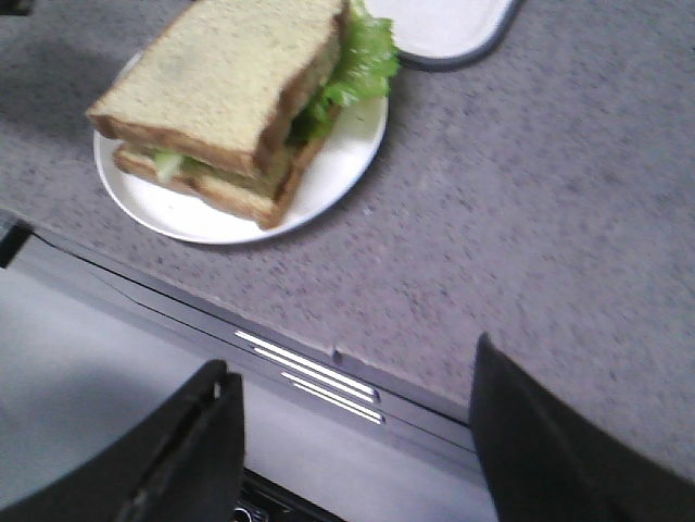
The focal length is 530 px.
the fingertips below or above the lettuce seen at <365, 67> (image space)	below
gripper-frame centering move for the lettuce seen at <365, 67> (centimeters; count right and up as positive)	(0.8, 5.9)
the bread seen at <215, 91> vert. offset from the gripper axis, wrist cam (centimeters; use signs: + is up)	4.9
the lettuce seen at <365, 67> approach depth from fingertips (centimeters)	23.3
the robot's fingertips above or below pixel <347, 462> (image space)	above
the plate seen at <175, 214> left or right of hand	left
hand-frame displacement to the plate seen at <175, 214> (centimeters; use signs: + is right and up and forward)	(-10.8, -2.5, 21.6)
